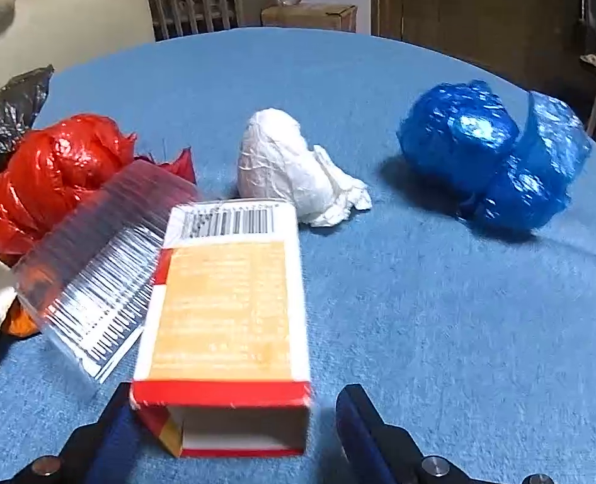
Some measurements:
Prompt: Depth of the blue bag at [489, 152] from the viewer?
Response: The distance from the camera to the blue bag at [489, 152] is 17.9 cm.

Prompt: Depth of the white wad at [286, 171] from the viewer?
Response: The distance from the camera to the white wad at [286, 171] is 17.9 cm.

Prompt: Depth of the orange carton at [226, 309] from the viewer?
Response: The distance from the camera to the orange carton at [226, 309] is 10.7 cm.

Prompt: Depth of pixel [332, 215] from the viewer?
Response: The distance from the camera to pixel [332, 215] is 19.6 cm.

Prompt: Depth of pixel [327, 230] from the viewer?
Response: The distance from the camera to pixel [327, 230] is 20.1 cm.

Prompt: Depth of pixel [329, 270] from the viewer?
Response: The distance from the camera to pixel [329, 270] is 18.1 cm.

